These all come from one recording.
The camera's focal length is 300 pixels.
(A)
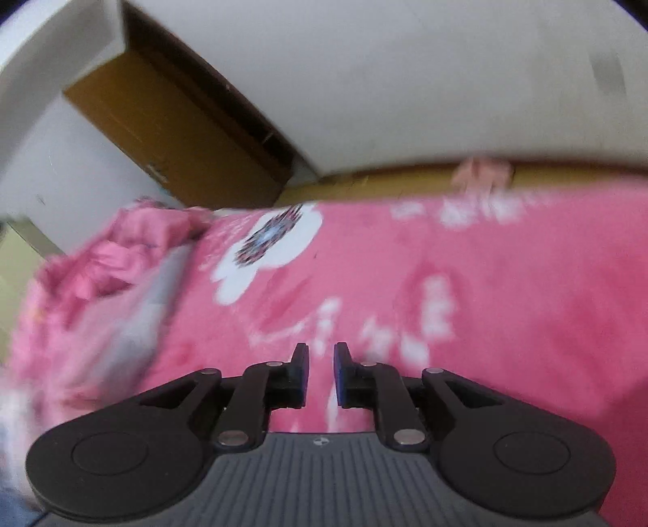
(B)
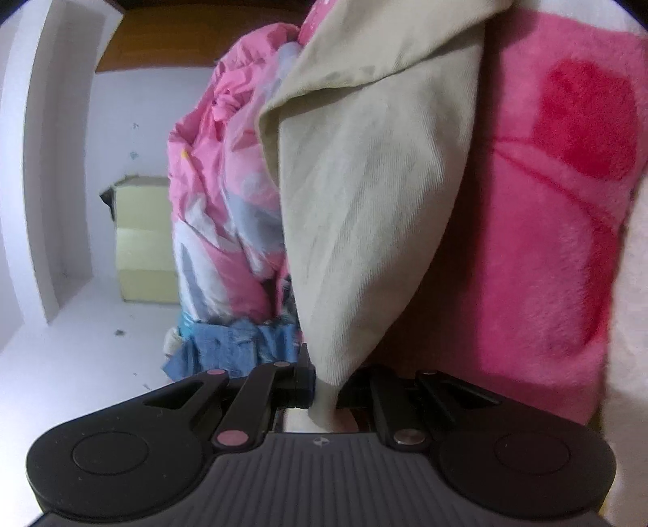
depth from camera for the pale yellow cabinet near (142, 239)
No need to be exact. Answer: Around 218 centimeters.
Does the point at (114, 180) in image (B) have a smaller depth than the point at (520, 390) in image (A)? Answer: No.
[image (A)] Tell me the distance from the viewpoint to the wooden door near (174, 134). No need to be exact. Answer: Around 185 centimeters.
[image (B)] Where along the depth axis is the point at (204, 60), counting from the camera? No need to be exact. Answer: Around 171 centimeters.
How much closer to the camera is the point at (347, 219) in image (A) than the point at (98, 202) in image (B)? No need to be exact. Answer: 198 centimeters.
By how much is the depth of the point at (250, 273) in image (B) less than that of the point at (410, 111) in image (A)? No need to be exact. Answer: 31 centimeters.
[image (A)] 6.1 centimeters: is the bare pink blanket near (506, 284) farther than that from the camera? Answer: Yes.
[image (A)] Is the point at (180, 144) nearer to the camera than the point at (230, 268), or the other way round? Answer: The point at (230, 268).
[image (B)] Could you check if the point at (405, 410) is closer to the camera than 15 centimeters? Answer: Yes.
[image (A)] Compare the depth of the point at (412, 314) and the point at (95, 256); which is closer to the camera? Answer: The point at (412, 314).
